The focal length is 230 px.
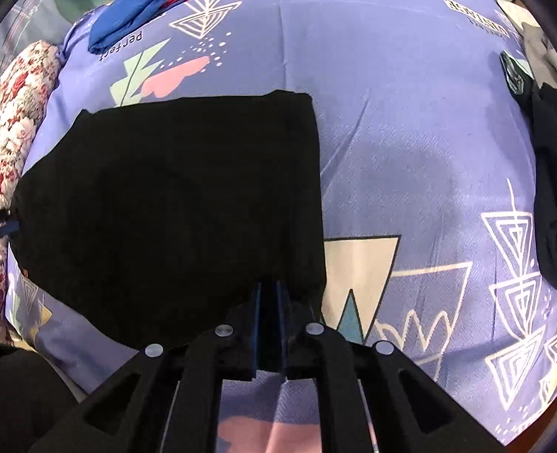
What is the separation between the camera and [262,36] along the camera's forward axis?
174mm

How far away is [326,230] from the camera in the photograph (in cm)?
13.5

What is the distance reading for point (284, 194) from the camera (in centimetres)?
13.5

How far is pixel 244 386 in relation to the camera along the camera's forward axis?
0.119 m

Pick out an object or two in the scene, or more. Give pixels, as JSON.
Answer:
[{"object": "dark garment", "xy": [550, 172]}]

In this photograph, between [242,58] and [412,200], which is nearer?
[412,200]

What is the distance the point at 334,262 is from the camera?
131mm

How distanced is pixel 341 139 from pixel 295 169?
0.040m

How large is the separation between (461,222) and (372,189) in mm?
72

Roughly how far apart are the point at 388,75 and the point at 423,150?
7.5 centimetres

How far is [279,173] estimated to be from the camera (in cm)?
13.8

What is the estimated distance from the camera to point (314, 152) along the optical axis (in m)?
0.139

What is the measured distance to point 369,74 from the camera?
5.80 inches

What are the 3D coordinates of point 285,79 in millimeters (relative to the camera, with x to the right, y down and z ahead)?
(7, -122, 159)

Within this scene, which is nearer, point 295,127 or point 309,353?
point 309,353

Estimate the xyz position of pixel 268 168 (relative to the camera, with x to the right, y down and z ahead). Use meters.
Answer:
(-0.006, -0.036, 0.140)

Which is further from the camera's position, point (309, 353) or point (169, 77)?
point (169, 77)

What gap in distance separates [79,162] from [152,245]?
145 mm
